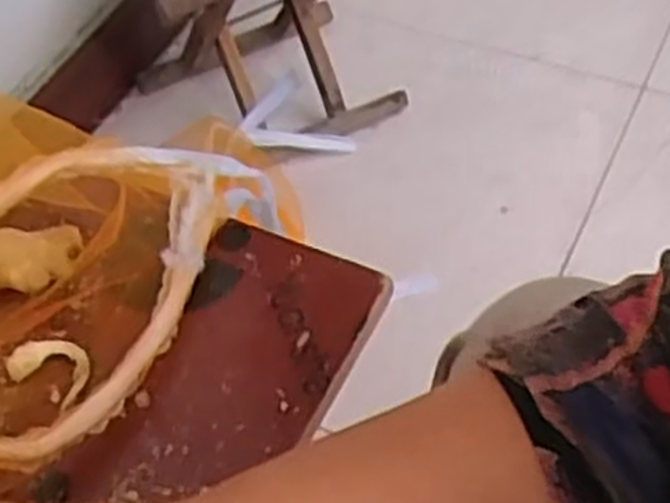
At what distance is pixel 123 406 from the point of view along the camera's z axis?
0.419m

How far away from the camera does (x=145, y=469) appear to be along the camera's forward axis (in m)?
0.400

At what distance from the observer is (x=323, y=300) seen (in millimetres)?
451

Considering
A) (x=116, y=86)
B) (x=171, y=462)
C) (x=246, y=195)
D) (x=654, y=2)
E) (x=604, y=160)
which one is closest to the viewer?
(x=171, y=462)

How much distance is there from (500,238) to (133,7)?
52.3 cm

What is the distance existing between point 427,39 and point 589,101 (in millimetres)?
243

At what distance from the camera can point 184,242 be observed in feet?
1.460

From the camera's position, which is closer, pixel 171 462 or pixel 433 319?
pixel 171 462

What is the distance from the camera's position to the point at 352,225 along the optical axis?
3.646ft

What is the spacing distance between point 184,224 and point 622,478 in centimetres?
22.9

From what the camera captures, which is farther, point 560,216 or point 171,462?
point 560,216

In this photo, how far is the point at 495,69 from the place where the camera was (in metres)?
1.325

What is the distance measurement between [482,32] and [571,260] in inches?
16.71

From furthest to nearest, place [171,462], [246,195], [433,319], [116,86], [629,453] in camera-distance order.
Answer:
[116,86] → [433,319] → [246,195] → [171,462] → [629,453]

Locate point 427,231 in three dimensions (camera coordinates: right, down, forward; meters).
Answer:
(0.106, -0.023, 1.117)

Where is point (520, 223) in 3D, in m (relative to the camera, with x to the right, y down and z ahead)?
(0.212, -0.032, 1.115)

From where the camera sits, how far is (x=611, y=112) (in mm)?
1238

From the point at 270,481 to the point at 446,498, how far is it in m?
0.058

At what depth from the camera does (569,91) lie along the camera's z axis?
50.95 inches

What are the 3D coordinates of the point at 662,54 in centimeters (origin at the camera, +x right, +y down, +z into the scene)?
(43.4, -26.0, 129.8)

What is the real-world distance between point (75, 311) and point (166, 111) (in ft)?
2.889

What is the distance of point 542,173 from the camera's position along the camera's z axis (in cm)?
115.8
